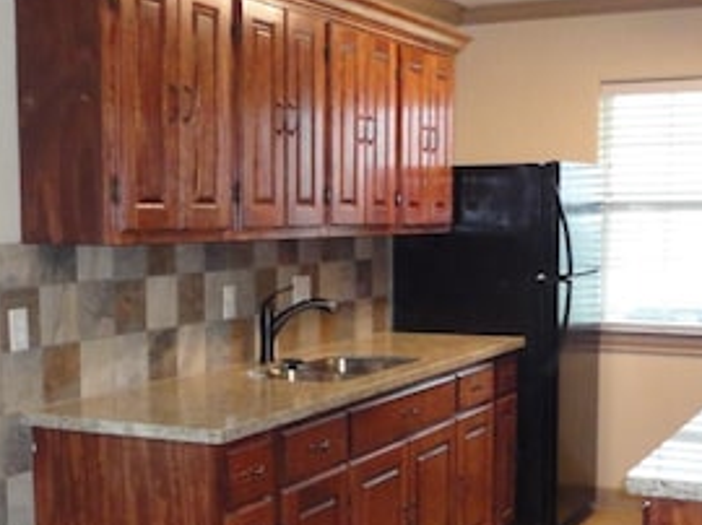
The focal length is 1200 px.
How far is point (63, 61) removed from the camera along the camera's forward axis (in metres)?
3.15

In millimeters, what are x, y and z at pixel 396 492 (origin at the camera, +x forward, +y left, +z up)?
(4037, -155, -784)

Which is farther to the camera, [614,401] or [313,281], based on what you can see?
[614,401]

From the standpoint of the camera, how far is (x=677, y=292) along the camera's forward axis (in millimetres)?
5765

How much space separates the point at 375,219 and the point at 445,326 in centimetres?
95

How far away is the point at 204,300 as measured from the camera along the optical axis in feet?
13.3

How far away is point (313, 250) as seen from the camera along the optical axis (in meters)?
4.80

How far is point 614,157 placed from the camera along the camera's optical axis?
19.2 ft

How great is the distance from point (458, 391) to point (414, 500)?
0.56m

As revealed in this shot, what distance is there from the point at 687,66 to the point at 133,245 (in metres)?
3.19

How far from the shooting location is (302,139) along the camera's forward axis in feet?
13.2

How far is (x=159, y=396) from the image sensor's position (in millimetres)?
3531

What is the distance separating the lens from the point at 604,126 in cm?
584

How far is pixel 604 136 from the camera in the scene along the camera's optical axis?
5.84 m

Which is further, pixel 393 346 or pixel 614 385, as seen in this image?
pixel 614 385

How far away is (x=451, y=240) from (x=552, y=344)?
0.63 meters

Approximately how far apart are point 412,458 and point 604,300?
81.0 inches

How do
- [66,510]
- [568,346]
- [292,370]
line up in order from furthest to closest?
[568,346]
[292,370]
[66,510]

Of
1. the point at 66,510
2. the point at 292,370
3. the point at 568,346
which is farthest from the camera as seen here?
the point at 568,346

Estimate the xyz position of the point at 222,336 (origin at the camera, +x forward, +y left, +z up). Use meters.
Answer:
(4.16, 0.45, -0.26)

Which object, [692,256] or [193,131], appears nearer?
[193,131]

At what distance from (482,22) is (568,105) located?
1.96ft

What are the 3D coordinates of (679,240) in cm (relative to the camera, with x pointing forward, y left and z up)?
(575, -155, 10)
